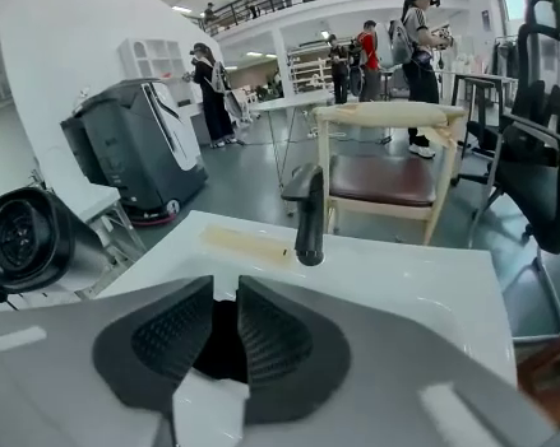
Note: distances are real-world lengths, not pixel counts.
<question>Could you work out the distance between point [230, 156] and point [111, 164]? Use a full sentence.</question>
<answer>The actual distance between point [230, 156] and point [111, 164] is close to 1.52 m.</answer>
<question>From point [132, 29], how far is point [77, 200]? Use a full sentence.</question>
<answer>The vector from point [132, 29] to point [77, 200] has a length of 2.85 m.</answer>
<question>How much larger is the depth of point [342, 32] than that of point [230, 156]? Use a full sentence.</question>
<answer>The depth of point [342, 32] exceeds that of point [230, 156] by 1.55 m.</answer>
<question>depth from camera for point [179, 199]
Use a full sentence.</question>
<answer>The distance from the camera to point [179, 199] is 1.38 m.</answer>
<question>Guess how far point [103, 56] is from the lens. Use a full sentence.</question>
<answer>The z-distance from the camera to point [103, 56] is 1.17 m.</answer>
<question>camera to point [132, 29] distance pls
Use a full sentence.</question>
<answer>The range from the camera to point [132, 29] is 1.33 m.</answer>
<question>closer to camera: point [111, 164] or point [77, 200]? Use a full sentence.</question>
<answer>The nearer to the camera, of point [111, 164] and point [77, 200], is point [77, 200].</answer>
